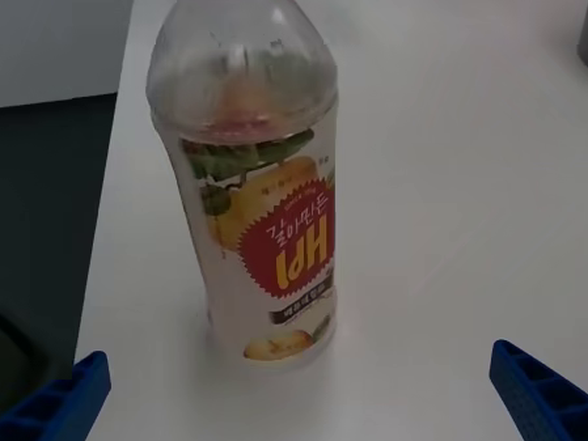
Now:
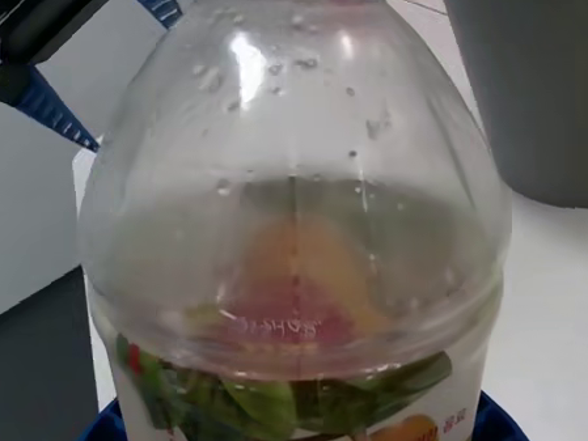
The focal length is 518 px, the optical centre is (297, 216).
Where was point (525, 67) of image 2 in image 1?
out of view
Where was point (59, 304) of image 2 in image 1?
[44, 122]
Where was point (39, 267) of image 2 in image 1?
[40, 78]
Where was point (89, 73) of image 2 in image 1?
out of view
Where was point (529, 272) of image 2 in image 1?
out of view
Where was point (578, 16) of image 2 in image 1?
out of view
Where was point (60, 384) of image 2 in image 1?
[16, 190]
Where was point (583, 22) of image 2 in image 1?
out of view
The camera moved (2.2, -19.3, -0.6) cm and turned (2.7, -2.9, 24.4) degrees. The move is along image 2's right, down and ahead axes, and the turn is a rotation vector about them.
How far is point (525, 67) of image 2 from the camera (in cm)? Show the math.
Same point in image 1: out of view, so can't triangulate
Depth by eye ≈ 34.0 cm
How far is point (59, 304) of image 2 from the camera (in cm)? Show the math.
Same point in image 1: (44, 122)
Lens distortion: small
Without the rotation = (44, 122) rotated by (-2.7, 2.9, -24.4) degrees = (65, 252)
Parallax in y = 252 − 304 = -52 px
Pixels from centre = 252 − 216 = 36 px
Depth = (focal length × move down − pixels from centre × move ahead) ÷ parallax = (518 × (-19.3) − 36 × (-0.6)) ÷ (-52) = (-9997.4 − (-21.6)) ÷ (-52) = -9975.8 ÷ (-52) = 191.8 cm
